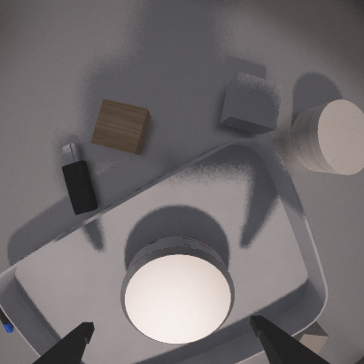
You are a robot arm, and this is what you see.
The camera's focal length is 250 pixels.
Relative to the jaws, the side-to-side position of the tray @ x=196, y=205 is 2.0 cm right.
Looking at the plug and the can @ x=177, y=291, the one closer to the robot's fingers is the can.
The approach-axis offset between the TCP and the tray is 5.4 cm.
